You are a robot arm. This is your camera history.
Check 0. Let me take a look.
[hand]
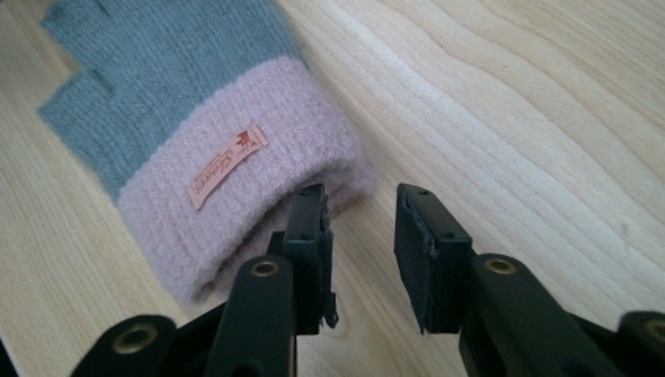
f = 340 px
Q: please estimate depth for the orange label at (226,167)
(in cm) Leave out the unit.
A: 10.7
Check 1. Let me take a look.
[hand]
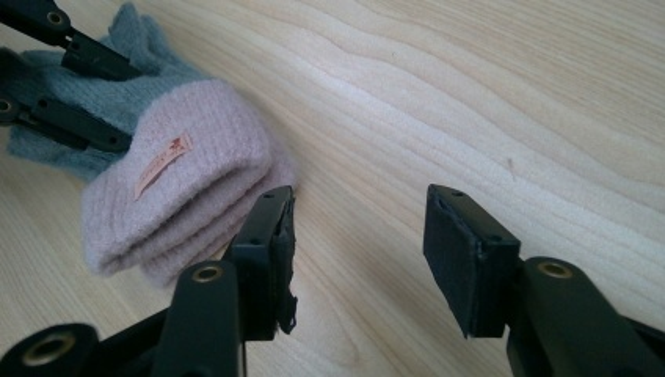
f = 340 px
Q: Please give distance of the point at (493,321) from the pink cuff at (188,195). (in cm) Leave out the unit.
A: 10.3
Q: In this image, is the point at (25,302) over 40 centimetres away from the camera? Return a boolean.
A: false
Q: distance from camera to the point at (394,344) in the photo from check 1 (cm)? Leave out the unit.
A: 13.1
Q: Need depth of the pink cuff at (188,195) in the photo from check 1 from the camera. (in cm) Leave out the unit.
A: 12.3
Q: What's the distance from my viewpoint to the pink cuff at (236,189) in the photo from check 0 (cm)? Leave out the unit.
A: 10.4
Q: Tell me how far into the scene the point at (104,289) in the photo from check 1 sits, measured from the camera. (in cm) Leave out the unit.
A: 15.9
